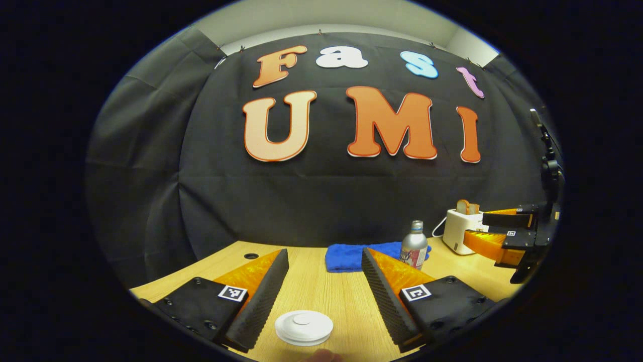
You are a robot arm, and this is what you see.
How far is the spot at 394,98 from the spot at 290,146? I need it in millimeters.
474
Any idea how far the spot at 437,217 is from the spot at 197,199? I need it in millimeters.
1055
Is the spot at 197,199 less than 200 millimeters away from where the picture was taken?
no
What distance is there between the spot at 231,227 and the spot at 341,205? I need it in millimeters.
489
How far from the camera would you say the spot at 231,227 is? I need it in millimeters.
613
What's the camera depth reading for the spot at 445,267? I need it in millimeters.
319
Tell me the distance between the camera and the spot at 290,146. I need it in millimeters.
582
